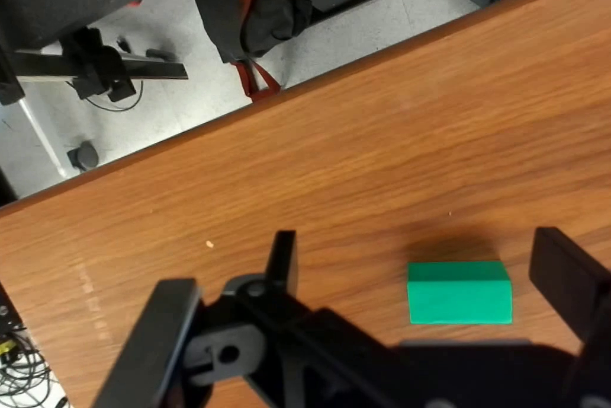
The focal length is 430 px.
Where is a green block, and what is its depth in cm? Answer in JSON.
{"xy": [460, 301], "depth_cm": 26.3}
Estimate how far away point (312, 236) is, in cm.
29.8
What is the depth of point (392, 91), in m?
0.26
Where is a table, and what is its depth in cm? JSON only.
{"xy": [344, 176], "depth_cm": 28.1}
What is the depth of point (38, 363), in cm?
138.6
